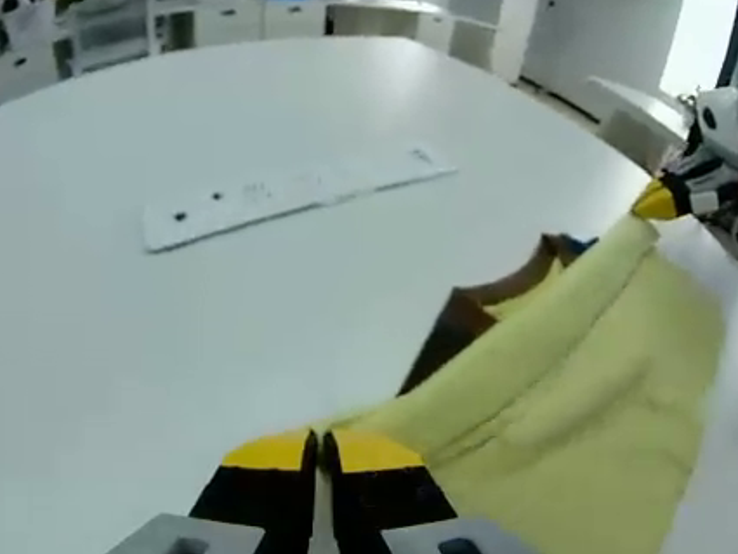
The vector from the yellow garment near (566, 405) to the surface at (285, 476) has a length of 16.1 cm.
The table near (13, 336) has a depth from the camera of 14.4 cm.
Depth comparison of the yellow garment near (566, 405) and the surface at (117, 26): the farther is the surface at (117, 26).
